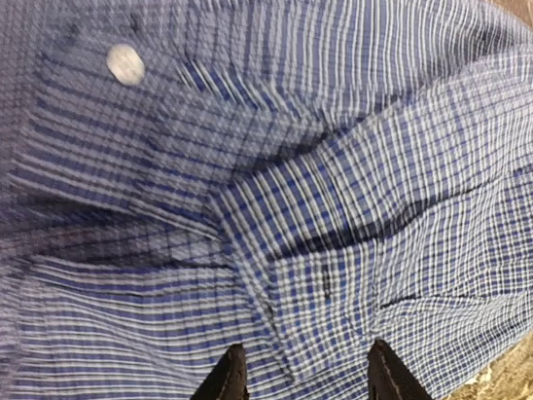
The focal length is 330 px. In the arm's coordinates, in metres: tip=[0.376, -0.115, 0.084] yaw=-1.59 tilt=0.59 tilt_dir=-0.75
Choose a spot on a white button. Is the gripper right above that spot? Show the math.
White button: pixel (125, 63)
Spot straight below the gripper: (259, 304)
Gap right in the picture ≈ -0.057 m
Gap up in the picture ≈ 0.106 m
Picture right, in the arm's axes = (cos(yaw), sin(yaw)) = (cos(-1.59), sin(-1.59)) = (-0.019, -1.000)
Picture up, in the arm's axes = (-sin(yaw), cos(yaw)) = (1.000, -0.019)
Move = gap right * picture right + gap up * picture up = -0.057 * (-0.019, -1.000) + 0.106 * (1.000, -0.019) = (0.107, 0.055) m
New position = tip + move = (0.376, -0.115) + (0.107, 0.055) = (0.483, -0.060) m
Length of the move = sqrt(0.107^2 + 0.055^2) = 0.120 m
Lined up (within 0.02 m)? 0.120 >= 0.02, so no
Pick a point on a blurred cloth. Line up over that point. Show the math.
Blurred cloth: pixel (338, 190)
Spot straight below the gripper: (259, 304)
Gap right in the picture ≈ 0.037 m
Gap up in the picture ≈ 0.050 m
Picture right, in the arm's axes = (cos(yaw), sin(yaw)) = (cos(-1.59), sin(-1.59)) = (-0.019, -1.000)
Picture up, in the arm's axes = (-sin(yaw), cos(yaw)) = (1.000, -0.019)
Move = gap right * picture right + gap up * picture up = 0.037 * (-0.019, -1.000) + 0.050 * (1.000, -0.019) = (0.049, -0.038) m
New position = tip + move = (0.376, -0.115) + (0.049, -0.038) = (0.425, -0.153) m
Length of the move = sqrt(0.049^2 + (-0.038)^2) = 0.062 m
Lined up already (within 0.02 m)? 0.062 >= 0.02, so no
